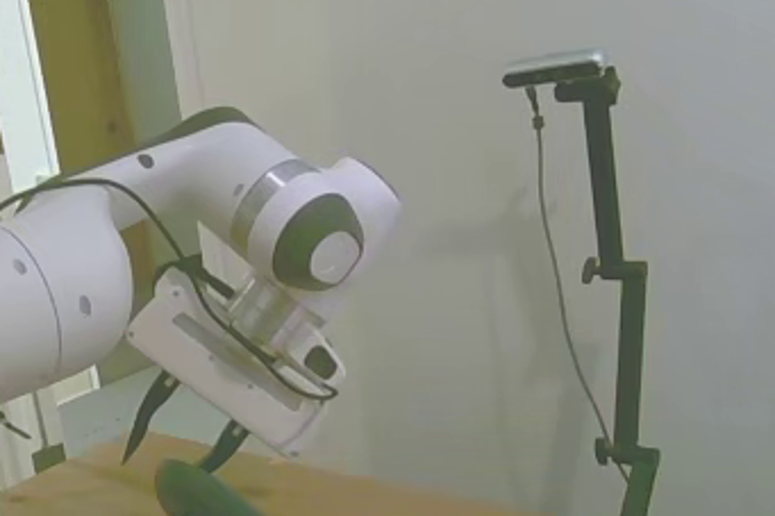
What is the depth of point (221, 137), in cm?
73.3
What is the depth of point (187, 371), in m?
0.819
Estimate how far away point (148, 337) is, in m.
0.815
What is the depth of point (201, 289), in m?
0.823
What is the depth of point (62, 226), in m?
0.557
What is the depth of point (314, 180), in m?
0.707
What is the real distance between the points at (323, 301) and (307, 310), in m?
0.017
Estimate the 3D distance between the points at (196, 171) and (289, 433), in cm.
25.7
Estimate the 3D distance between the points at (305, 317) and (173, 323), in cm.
12.1
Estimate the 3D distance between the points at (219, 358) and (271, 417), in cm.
7.3
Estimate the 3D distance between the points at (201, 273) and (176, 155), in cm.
13.4
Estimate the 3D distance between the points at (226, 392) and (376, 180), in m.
0.234
